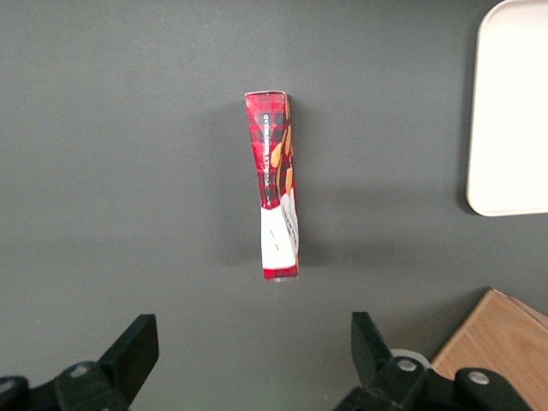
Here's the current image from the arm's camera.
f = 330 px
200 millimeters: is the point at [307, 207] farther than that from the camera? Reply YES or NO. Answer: YES
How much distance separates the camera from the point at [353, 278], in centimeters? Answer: 49.0 centimeters
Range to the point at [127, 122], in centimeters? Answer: 43.6 centimeters
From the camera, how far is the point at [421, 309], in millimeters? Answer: 502 millimeters
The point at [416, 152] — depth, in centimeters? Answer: 44.0 centimeters
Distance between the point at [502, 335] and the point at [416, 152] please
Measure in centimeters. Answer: 26.7 centimeters
